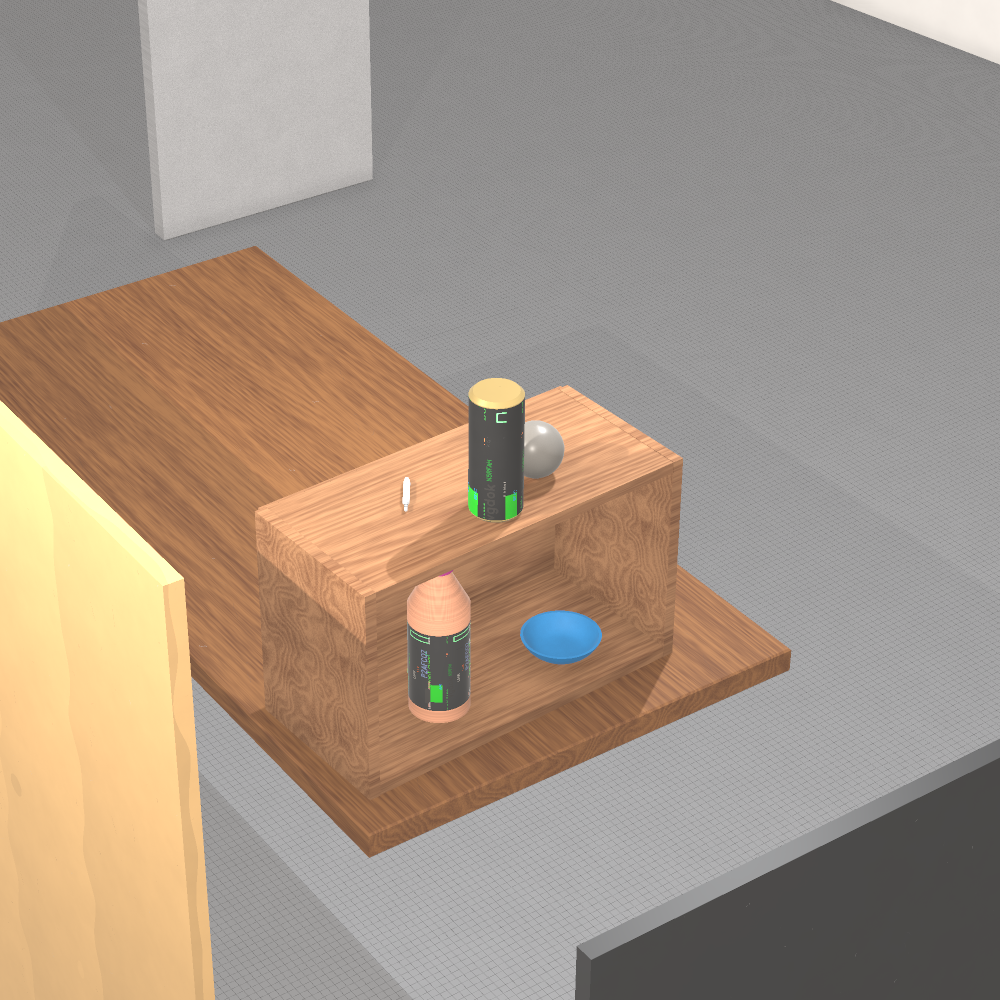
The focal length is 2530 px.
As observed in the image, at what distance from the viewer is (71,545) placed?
224.4 cm

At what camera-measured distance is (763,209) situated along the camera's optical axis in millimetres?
5313

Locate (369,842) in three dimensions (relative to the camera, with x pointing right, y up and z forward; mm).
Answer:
(-124, -326, 2406)

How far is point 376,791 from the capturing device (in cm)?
244.3

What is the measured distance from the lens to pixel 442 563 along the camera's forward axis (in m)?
2.359

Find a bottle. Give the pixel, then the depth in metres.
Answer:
(439, 650), 2.475 metres

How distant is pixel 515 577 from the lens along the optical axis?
2717 mm

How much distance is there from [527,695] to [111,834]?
0.445m

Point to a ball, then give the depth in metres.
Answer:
(541, 449), 2.447 metres

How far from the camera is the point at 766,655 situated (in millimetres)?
2644

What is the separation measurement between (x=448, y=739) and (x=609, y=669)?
0.659ft

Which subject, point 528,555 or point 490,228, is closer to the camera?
point 528,555

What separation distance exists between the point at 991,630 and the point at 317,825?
3.808ft

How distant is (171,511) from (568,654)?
52.9 centimetres

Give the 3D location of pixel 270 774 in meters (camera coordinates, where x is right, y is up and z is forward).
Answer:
(-0.340, -0.407, 3.745)

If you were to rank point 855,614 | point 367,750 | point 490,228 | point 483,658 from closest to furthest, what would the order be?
point 367,750
point 483,658
point 855,614
point 490,228

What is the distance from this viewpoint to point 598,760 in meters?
3.778

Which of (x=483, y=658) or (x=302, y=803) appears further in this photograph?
(x=302, y=803)

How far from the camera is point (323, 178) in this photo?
5.332m
